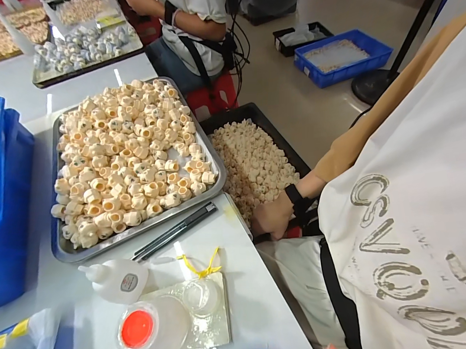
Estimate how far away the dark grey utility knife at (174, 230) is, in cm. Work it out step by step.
Edges: (133, 260), (215, 205)
True span across the view ≈ 13.8 cm
Span in pixels = √((215 - 133)² + (260 - 205)²) = 99 px
Focal length ≈ 220 px
Depth = focal length · true span / span in pixels = 220 · 13.8 / 99 = 30.7 cm
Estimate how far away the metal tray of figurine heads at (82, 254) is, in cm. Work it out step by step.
Edges: (51, 178), (226, 178)
True span across the view ≈ 30.4 cm
Span in pixels = 226 - 51 = 175 px
Depth = focal length · true span / span in pixels = 220 · 30.4 / 175 = 38.2 cm
